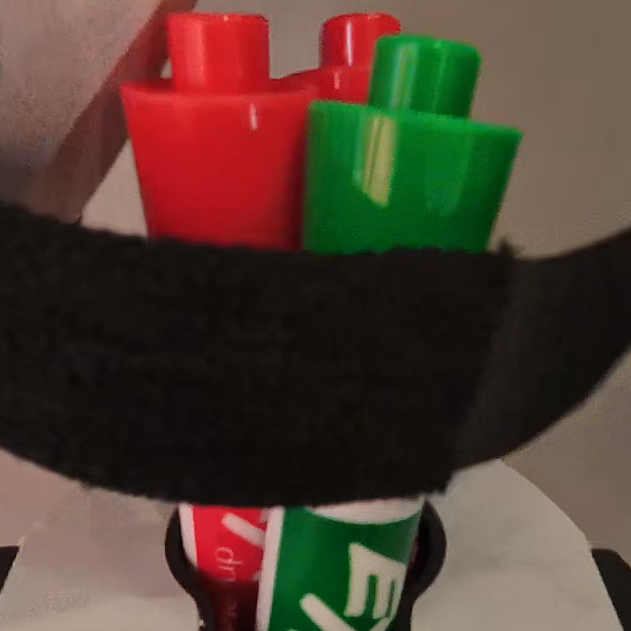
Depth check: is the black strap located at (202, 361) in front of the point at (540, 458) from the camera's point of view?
yes
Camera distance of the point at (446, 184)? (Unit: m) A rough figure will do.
~0.06 metres
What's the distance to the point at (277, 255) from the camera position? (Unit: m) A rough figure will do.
~0.05 metres
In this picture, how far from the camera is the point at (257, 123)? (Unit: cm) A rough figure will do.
~6 centimetres
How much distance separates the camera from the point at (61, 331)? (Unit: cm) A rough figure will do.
~5 centimetres
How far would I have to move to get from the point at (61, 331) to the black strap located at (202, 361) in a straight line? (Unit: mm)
~10 millimetres
